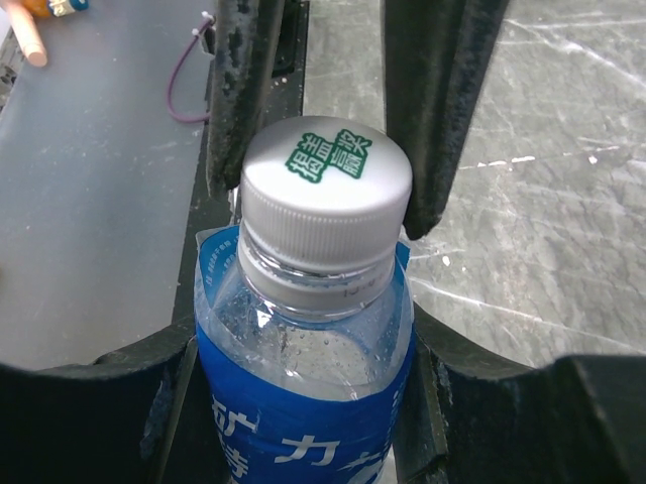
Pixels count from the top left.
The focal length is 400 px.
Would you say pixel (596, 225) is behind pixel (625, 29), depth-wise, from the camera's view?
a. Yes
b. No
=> b
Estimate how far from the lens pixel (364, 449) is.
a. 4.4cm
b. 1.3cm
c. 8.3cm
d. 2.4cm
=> c
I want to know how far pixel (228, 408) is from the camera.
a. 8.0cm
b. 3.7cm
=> a
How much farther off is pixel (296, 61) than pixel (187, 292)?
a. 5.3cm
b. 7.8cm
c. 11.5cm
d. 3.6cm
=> b
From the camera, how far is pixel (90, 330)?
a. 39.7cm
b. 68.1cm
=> a
